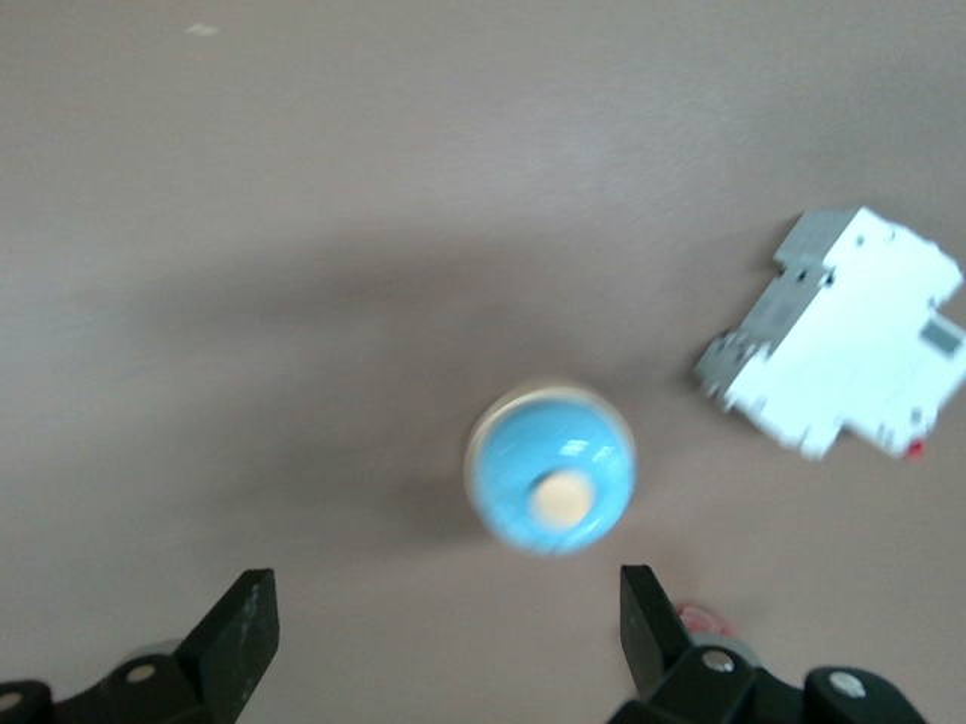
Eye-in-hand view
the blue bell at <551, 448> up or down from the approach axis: up
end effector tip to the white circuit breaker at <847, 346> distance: 5.9 inches
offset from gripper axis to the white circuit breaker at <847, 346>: 5.2 inches right, then 2.4 inches up
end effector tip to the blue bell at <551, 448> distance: 2.3 inches
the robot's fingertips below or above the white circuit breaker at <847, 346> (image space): below
